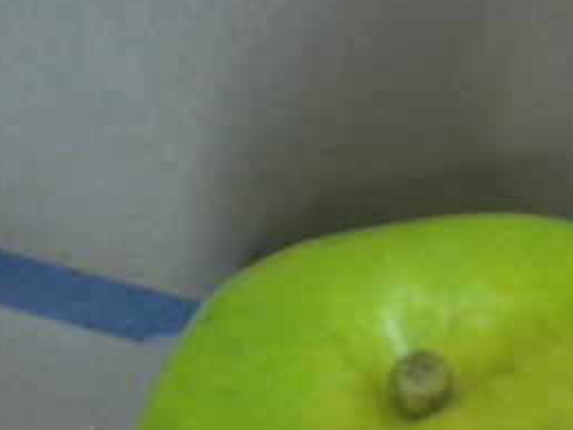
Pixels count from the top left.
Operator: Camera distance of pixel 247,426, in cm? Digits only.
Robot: 12.3
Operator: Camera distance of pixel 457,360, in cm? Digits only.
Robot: 12.8
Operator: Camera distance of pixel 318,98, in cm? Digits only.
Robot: 15.2
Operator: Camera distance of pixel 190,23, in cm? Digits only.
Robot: 14.9
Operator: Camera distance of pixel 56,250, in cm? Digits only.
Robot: 16.6
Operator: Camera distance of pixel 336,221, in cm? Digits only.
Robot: 16.0
